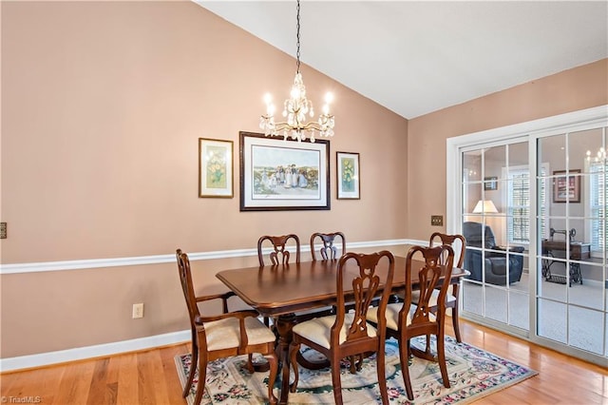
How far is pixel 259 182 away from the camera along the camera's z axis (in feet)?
11.6

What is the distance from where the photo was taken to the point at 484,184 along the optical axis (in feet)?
12.1

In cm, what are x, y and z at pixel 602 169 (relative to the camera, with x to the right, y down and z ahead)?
(246, -27, 275)

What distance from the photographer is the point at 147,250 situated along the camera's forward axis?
120 inches

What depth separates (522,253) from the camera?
3.31 m

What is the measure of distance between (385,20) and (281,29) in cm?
105

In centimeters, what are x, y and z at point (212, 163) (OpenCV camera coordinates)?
(-91, -39, 331)

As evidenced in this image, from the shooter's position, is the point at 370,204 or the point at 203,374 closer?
the point at 203,374

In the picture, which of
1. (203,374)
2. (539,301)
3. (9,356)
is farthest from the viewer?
(539,301)

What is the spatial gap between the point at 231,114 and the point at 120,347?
239 cm

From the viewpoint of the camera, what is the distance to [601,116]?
2.67 meters

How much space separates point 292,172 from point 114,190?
5.68ft

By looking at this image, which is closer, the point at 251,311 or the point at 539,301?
the point at 251,311

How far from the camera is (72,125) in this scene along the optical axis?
2.79 m

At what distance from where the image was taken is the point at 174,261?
3145mm

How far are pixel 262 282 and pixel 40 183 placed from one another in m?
1.99

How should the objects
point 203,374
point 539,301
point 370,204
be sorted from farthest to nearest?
point 370,204
point 539,301
point 203,374

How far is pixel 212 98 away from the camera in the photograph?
333 centimetres

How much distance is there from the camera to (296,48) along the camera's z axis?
11.8ft

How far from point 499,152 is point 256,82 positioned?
8.74 ft

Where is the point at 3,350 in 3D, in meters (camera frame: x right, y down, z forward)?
(-2.33, 1.15, 2.60)

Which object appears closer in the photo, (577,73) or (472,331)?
(577,73)

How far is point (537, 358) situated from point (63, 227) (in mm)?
4105
